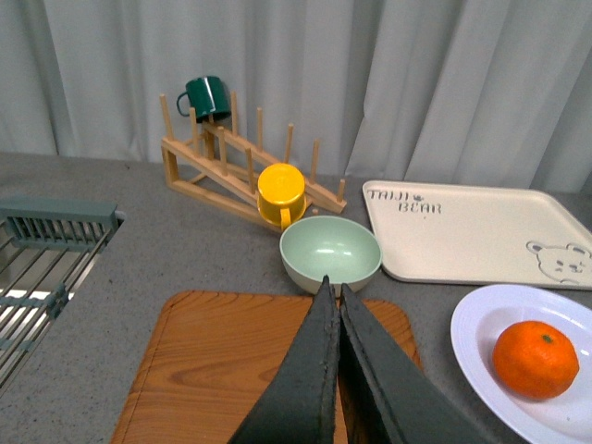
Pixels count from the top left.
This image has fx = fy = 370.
Compare the point at (478, 23) with the wooden board @ (212, 369): which one is closer to the camera? The wooden board @ (212, 369).
Please give distance of the plate @ (477, 333) from the point at (205, 369). Round it. 31 cm.
What's the depth to the plate @ (477, 333)? Round it. 43 cm.
How much is the distance from the point at (221, 323) to the point at (425, 67)? Round it. 56 cm.
From the camera, how far is the point at (205, 369)? Round it. 39 cm.
